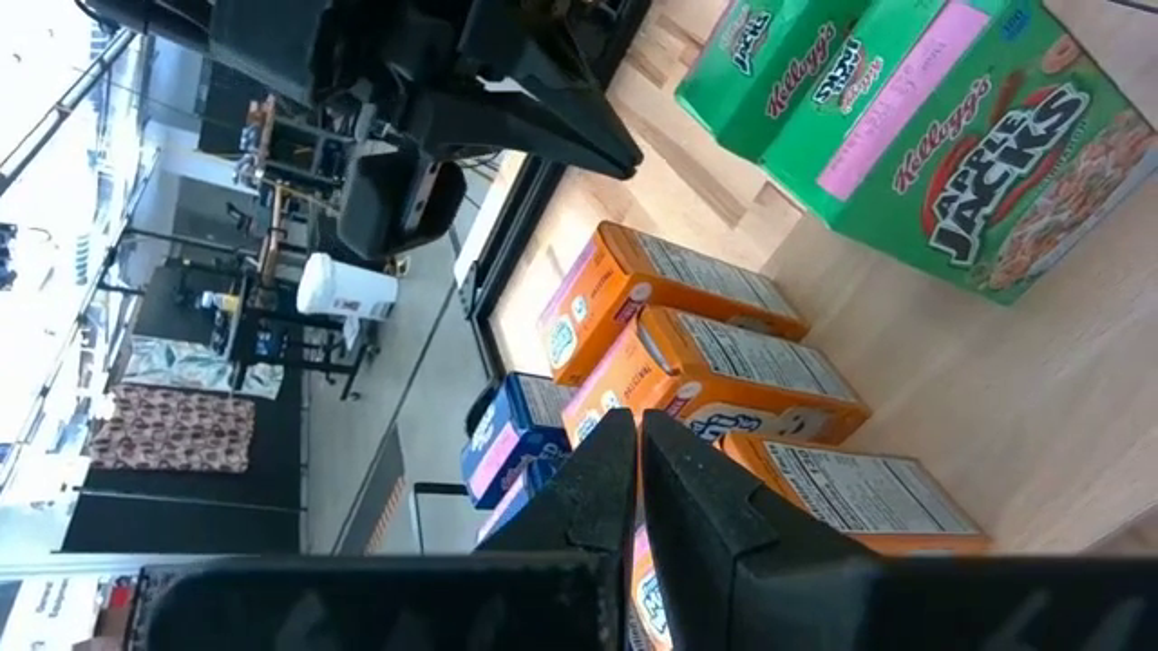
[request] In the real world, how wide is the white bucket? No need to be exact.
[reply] The white bucket is approximately 361 mm in width.
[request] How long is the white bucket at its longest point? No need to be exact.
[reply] Physically, the white bucket is about 643 mm in length.
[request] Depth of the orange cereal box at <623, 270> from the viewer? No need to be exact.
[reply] Measured from the camera, the orange cereal box at <623, 270> is 251 mm away.
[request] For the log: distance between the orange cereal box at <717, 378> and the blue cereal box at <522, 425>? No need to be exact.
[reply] The segment joining the orange cereal box at <717, 378> and the blue cereal box at <522, 425> has a length of 122 mm.
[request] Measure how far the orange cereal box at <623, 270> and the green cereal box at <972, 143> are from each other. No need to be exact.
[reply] The distance from the orange cereal box at <623, 270> to the green cereal box at <972, 143> is 130 mm.
